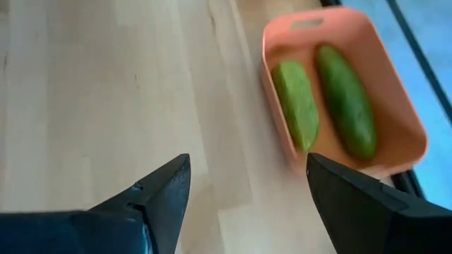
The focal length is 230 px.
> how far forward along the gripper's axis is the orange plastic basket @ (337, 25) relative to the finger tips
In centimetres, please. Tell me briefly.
Approximately 23.8cm.
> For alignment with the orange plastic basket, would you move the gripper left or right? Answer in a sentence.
The answer is right.
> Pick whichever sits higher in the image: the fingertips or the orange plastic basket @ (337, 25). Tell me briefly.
The orange plastic basket @ (337, 25) is higher in the image.
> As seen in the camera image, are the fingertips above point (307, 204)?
Yes.
